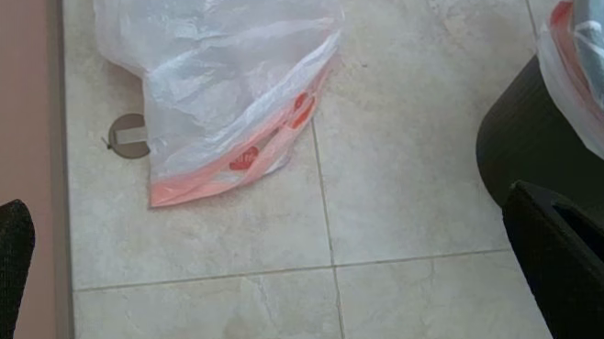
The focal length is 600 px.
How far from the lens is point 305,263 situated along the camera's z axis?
0.687m

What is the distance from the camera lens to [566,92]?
0.536 m

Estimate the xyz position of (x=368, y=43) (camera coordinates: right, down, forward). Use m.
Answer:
(0.079, -0.160, 0.809)

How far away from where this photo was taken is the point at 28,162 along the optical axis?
0.547 metres

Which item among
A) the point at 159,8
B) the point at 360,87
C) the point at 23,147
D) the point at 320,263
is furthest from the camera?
the point at 360,87

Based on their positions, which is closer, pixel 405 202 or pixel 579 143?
pixel 579 143

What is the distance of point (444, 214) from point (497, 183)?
0.068 metres

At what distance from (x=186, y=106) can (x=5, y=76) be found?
18.5 cm

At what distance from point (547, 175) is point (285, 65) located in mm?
298

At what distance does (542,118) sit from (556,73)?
0.063 m

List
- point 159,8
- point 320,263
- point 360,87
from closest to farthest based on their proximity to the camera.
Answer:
point 159,8 → point 320,263 → point 360,87

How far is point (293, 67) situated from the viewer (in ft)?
2.306

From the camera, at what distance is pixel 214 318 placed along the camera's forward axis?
64.4cm

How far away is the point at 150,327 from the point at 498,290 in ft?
1.316

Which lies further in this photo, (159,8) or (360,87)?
(360,87)

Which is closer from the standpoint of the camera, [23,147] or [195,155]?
[23,147]

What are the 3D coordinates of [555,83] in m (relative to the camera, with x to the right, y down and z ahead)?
(0.209, -0.070, 0.547)

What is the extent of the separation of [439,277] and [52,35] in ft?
1.727

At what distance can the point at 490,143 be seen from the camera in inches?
28.09

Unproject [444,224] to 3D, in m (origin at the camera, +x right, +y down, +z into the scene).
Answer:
(0.164, 0.067, 0.733)

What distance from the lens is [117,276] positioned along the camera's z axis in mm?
637

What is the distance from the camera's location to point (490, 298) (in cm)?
70.9

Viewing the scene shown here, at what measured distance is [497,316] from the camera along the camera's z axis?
2.306ft
